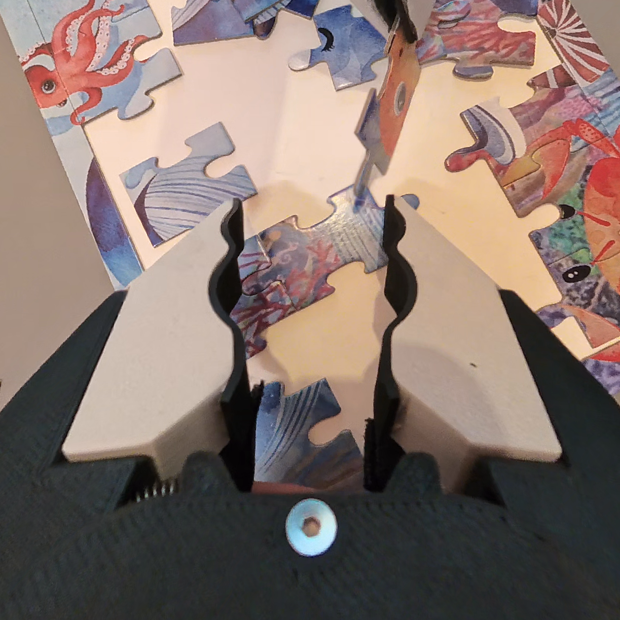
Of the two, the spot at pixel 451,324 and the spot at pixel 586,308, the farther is the spot at pixel 586,308.
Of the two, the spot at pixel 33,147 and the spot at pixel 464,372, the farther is the spot at pixel 33,147.
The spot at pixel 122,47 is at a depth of 158 mm.
